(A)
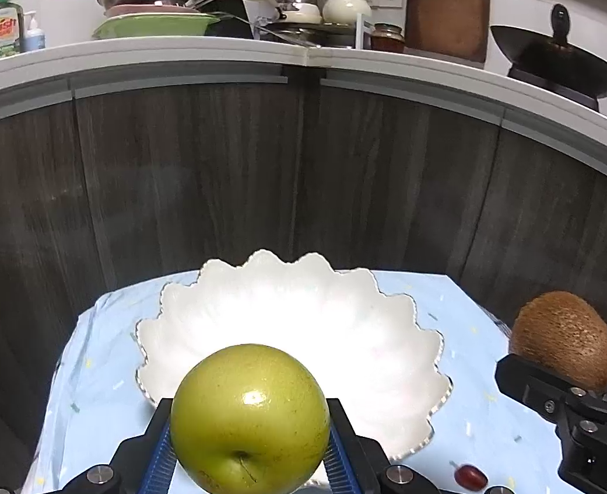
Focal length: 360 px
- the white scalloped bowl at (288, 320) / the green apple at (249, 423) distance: 12.9 in
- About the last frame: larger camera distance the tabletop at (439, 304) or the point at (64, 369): the tabletop at (439, 304)
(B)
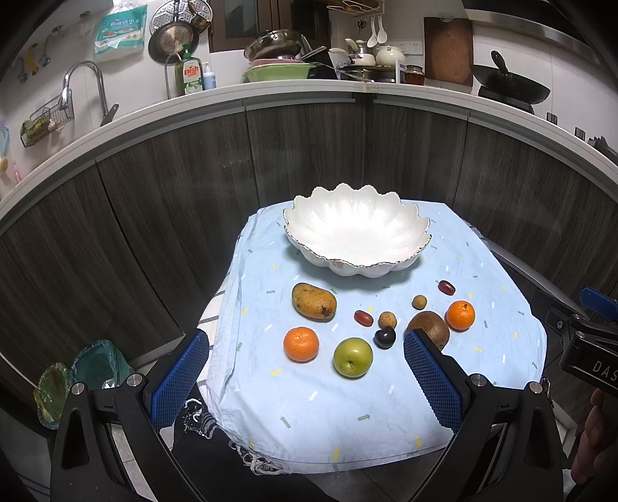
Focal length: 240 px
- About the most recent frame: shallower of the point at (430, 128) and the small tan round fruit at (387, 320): the small tan round fruit at (387, 320)
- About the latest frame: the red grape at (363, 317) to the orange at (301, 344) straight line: 4.0 in
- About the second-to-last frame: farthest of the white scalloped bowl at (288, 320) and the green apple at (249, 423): the white scalloped bowl
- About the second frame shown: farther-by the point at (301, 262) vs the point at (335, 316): 3.8 in
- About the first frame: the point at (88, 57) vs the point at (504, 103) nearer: the point at (88, 57)
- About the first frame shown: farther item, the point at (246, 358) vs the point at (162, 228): the point at (162, 228)
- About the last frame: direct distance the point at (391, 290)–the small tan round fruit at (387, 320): 3.2 in
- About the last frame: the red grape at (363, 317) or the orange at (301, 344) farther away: the red grape
